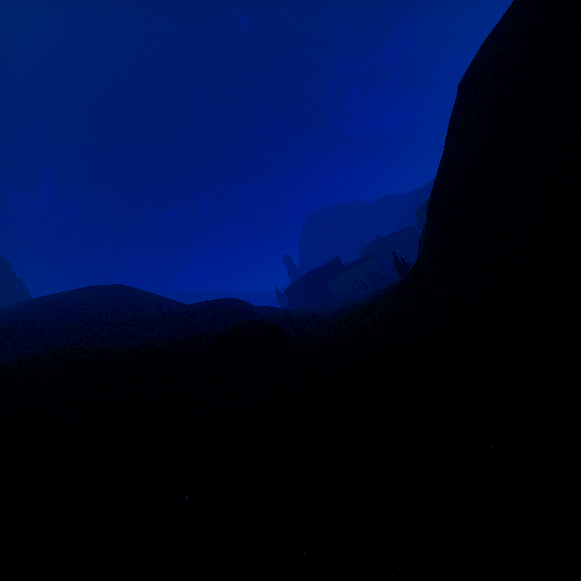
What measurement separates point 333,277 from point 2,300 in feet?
277

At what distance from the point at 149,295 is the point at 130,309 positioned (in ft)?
33.7

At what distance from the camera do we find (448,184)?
52.0 feet

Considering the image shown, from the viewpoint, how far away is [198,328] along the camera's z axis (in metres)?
34.5

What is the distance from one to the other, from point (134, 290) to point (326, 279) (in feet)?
152

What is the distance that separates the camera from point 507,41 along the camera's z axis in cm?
1391

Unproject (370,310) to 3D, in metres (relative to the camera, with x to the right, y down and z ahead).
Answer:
(5.66, 1.37, 20.45)

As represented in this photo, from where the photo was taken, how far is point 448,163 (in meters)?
16.3

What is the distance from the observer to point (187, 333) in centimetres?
3334

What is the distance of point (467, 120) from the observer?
15375mm

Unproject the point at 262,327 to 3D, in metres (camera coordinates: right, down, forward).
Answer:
(-1.79, 2.38, 18.78)

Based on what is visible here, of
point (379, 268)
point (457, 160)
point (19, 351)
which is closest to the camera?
point (457, 160)

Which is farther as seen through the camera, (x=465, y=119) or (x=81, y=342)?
(x=81, y=342)

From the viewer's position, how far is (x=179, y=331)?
3384cm

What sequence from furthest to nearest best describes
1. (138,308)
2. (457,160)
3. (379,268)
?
(379,268) → (138,308) → (457,160)

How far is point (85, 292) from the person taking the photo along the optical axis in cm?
4909

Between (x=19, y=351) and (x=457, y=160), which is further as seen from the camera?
(x=19, y=351)

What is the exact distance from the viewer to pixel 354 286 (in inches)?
2687

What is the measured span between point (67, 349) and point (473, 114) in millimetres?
28700

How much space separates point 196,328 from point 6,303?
7496 centimetres

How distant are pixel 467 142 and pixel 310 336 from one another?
1518cm

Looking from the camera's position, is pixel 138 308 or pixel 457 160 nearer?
pixel 457 160

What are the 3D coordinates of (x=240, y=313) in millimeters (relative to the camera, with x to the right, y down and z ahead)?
(-6769, 3110, 39031)
